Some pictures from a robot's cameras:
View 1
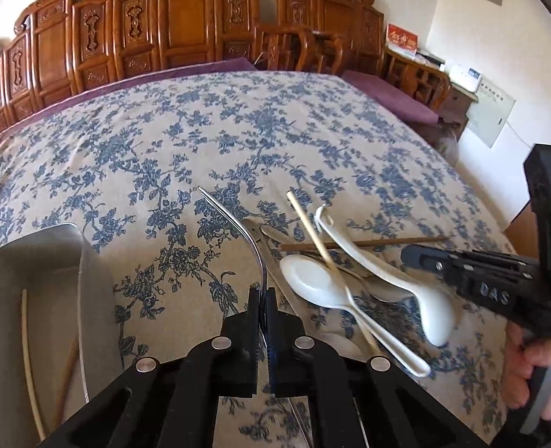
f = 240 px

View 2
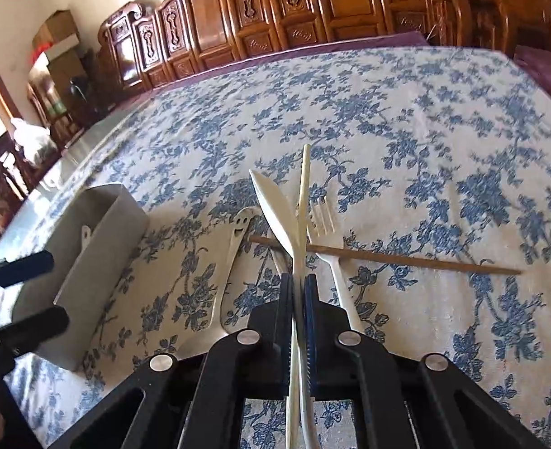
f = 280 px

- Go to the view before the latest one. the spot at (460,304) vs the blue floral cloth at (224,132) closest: The spot at (460,304)
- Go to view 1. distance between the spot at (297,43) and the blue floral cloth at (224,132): 631 mm
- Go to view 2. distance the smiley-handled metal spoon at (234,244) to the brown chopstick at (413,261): 144 mm
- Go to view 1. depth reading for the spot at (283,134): 320 mm
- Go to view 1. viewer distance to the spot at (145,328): 143 mm
